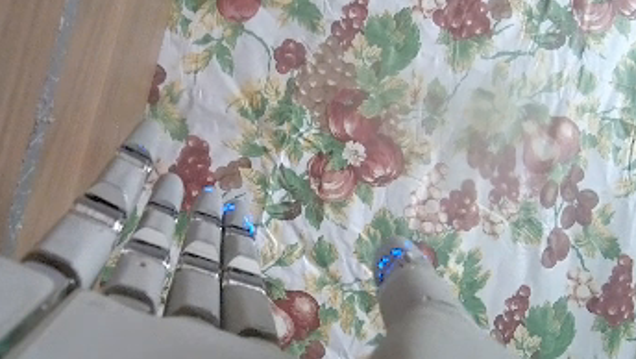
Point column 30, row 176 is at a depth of 22.9 cm.
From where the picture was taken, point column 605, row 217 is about 64.0 cm away.
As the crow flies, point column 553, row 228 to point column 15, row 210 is 63.5 cm.
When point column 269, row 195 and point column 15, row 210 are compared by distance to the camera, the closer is point column 15, row 210.
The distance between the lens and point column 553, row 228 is 61.9 cm.
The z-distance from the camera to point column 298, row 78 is 54.9 cm.
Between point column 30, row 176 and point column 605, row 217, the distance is 69.8 cm.
